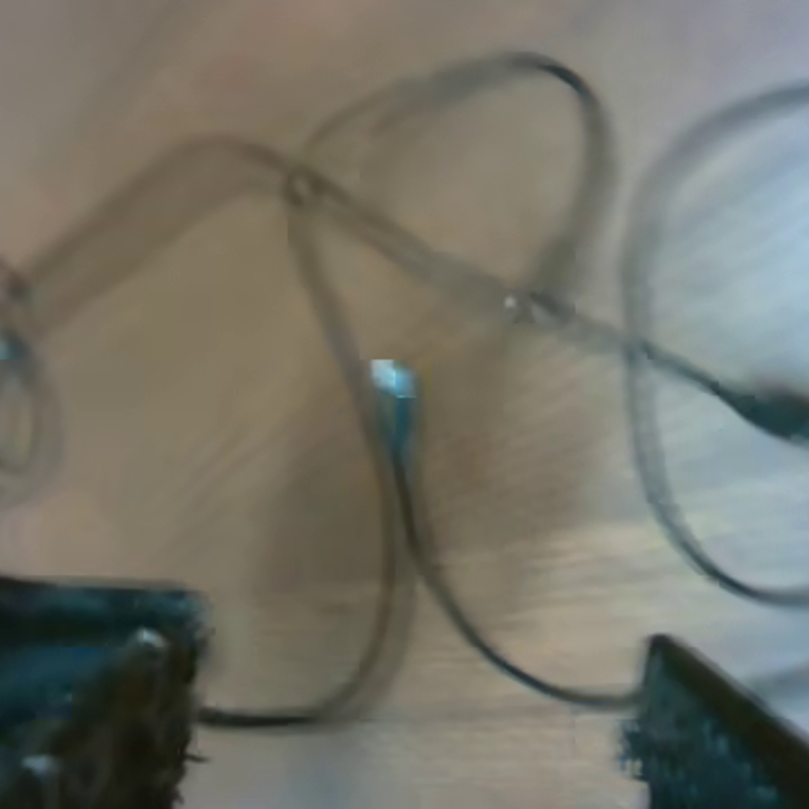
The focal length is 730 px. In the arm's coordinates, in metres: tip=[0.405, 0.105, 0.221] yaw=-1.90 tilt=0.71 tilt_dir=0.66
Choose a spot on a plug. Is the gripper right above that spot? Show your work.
Plug: pixel (787, 414)
Where the gripper would land: (775, 462)
Error right in the image ≈ 0.003 m
Error up in the image ≈ 0.018 m
Image right, in the arm's axes = (cos(yaw), sin(yaw)) = (cos(-1.90), sin(-1.90)) = (-0.323, -0.946)
Image up, in the arm's axes = (-sin(yaw), cos(yaw)) = (0.946, -0.323)
Move = error right × image right + error up × image up = 0.003 × (-0.323, -0.946) + 0.018 × (0.946, -0.323) = (0.016, -0.009) m
New position = tip + move = (0.405, 0.105) + (0.016, -0.009) = (0.421, 0.096) m
Distance to move = √(0.016² + (-0.009)²) = 0.018 m
Lined up (within 0.02 m)? 0.018 < 0.02, so yes
